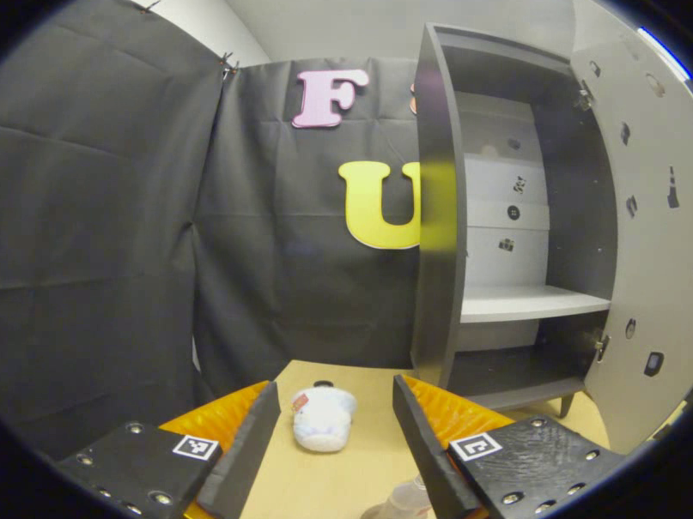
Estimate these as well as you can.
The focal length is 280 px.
Distance from the spot at pixel (253, 306) to the cabinet seen at (518, 217)?
Answer: Somewhere around 84.2 cm.
Distance from the spot at pixel (303, 450) to the spot at pixel (119, 297)?
Answer: Somewhere around 60.4 cm.
Distance from the spot at pixel (478, 220) to the spot at pixel (368, 125)?
Answer: Somewhere around 52.8 cm.
Distance from the spot at pixel (343, 184) to the spot at pixel (283, 98)?
Answer: Somewhere around 47.4 cm.
For the spot at pixel (478, 220) and the spot at pixel (253, 306), whose distance to the camera is larger?
Answer: the spot at pixel (253, 306)
